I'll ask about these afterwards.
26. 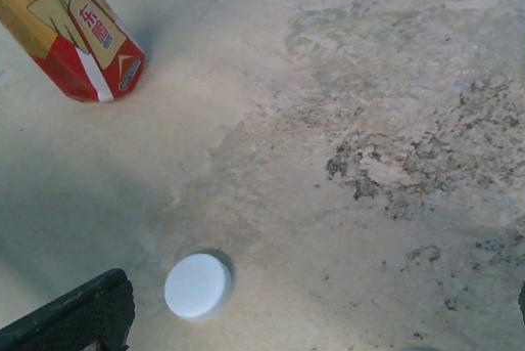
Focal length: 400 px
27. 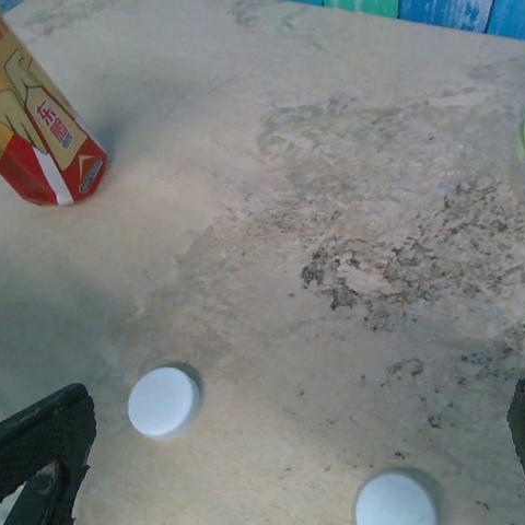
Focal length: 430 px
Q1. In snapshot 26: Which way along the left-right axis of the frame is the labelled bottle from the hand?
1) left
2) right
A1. 1)

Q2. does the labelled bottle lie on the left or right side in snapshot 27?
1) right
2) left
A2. 2)

